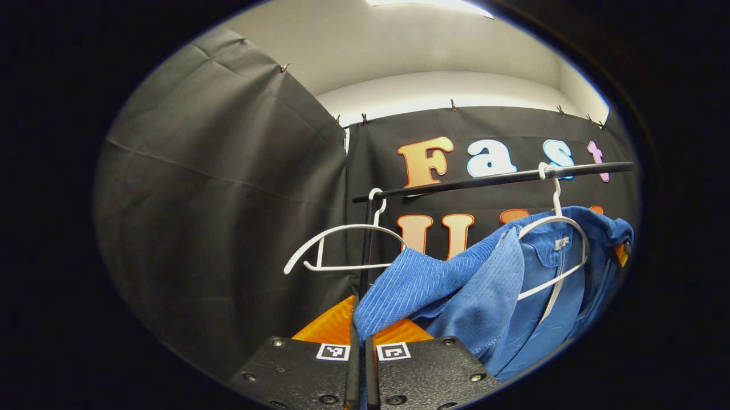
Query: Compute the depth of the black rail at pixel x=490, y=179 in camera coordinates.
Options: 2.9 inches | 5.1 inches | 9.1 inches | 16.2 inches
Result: 9.1 inches
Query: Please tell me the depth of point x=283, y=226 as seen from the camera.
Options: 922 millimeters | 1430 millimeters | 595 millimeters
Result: 595 millimeters
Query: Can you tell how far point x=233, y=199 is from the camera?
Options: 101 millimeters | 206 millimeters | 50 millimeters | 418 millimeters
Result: 418 millimeters
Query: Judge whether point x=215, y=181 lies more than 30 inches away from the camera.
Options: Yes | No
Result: No
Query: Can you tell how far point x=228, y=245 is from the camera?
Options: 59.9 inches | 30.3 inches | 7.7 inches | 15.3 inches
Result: 15.3 inches
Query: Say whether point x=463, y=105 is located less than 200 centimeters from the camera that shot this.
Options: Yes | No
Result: Yes
